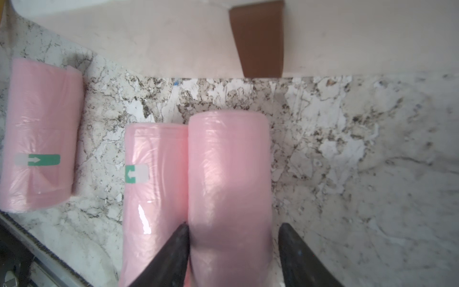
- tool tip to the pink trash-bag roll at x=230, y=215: 25 mm.
